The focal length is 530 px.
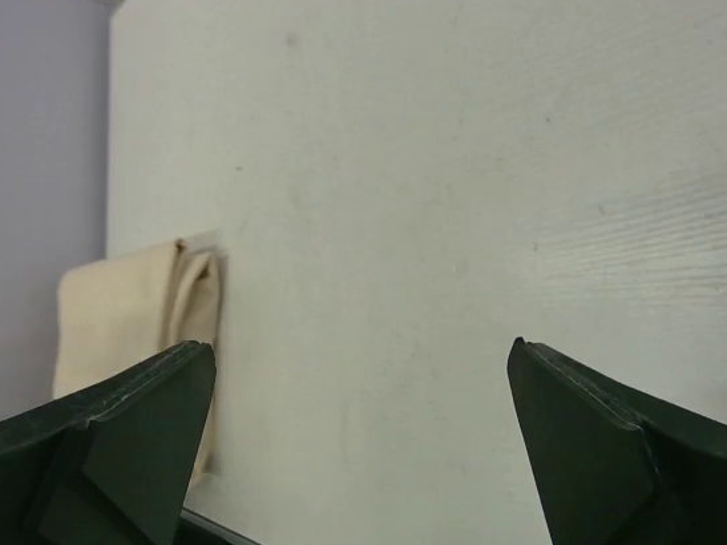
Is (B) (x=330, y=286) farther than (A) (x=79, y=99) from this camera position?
No

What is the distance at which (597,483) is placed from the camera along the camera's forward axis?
9.5 cm

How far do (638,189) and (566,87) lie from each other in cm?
6.7

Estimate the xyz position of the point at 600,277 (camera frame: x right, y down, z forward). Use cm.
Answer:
(11.2, 0.2, 24.6)

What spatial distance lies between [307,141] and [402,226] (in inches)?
5.22

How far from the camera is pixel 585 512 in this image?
0.331 ft

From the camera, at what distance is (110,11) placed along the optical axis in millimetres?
860

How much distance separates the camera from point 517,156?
283 millimetres

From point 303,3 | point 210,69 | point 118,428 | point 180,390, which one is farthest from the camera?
point 210,69

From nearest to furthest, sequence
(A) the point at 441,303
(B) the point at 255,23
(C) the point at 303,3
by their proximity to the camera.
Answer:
(A) the point at 441,303
(C) the point at 303,3
(B) the point at 255,23

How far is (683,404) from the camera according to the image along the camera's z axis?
0.712 feet

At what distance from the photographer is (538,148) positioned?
27.4 centimetres

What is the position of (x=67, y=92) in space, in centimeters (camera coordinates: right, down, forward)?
(-45.8, -27.9, 80.4)

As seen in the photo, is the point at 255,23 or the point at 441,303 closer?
the point at 441,303

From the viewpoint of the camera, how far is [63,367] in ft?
2.094

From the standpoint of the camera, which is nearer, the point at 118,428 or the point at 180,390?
the point at 118,428

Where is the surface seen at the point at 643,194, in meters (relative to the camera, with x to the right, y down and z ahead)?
(0.126, -0.035, 0.234)

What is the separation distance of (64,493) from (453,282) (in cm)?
25.4

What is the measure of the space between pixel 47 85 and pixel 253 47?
0.475 m

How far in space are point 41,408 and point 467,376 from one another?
0.239 meters

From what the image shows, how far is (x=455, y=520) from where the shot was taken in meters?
0.297

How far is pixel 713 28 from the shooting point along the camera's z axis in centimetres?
21.8

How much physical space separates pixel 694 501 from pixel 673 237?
7.33 inches
